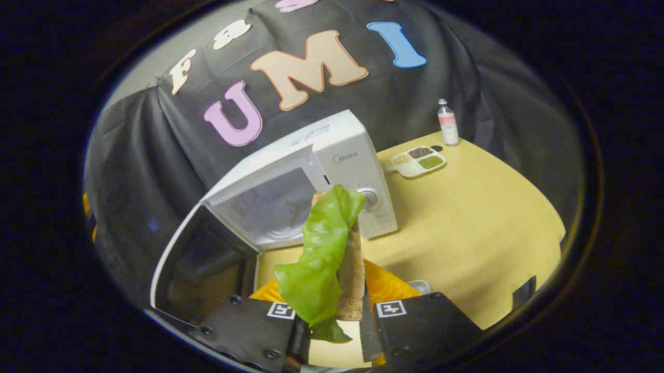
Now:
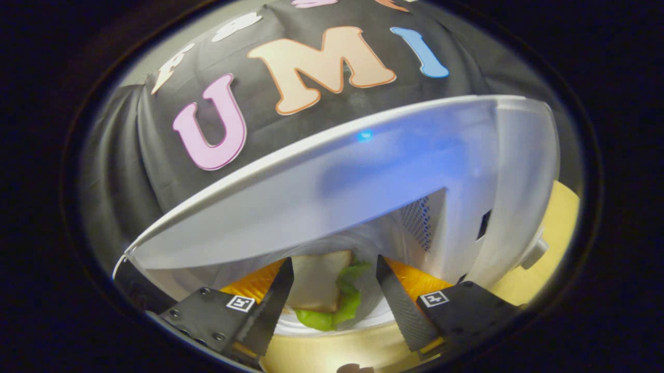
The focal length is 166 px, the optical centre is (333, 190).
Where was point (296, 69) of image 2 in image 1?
[289, 77]
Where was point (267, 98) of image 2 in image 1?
[272, 98]
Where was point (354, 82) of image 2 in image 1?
[332, 82]
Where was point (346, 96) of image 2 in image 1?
[328, 92]
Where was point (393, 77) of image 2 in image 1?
[365, 74]
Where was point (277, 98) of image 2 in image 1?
[279, 99]
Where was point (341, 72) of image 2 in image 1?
[322, 75]
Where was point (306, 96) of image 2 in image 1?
[298, 96]
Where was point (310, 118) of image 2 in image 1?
[303, 110]
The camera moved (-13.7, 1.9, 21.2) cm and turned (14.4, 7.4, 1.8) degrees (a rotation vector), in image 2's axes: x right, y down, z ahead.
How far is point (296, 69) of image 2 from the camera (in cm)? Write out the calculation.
Match in image 1: (289, 77)
Lens distortion: too large to triangulate
Estimated depth ≈ 30.9 cm
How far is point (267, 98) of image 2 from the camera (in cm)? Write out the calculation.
Match in image 1: (272, 98)
Lens distortion: too large to triangulate
Estimated depth ≈ 34.1 cm
